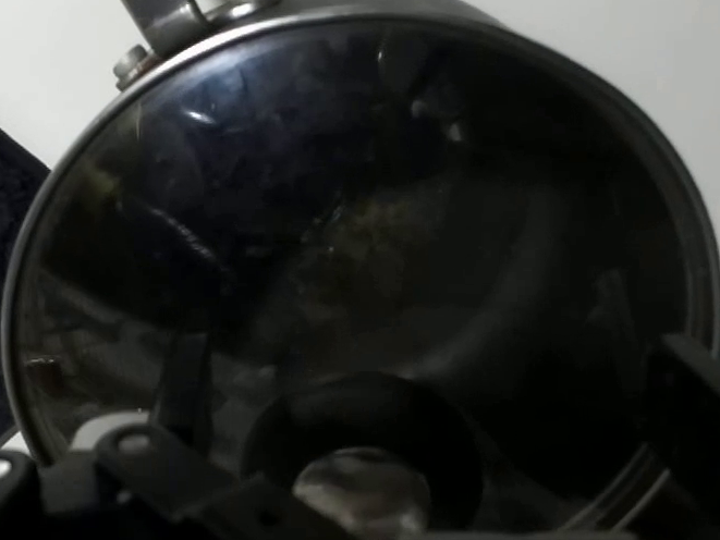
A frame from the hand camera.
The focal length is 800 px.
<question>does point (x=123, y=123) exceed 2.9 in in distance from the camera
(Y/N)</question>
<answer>Y</answer>
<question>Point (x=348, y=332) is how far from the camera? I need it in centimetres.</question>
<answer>approx. 34.7 cm</answer>
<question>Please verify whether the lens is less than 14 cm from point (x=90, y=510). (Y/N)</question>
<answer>Y</answer>
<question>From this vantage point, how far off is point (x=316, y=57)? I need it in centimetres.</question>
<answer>approx. 18.0 cm</answer>
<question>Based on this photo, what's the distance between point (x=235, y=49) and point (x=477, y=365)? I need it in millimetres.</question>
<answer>approx. 203 mm</answer>
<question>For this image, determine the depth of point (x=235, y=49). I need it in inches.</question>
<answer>approx. 7.0 in</answer>
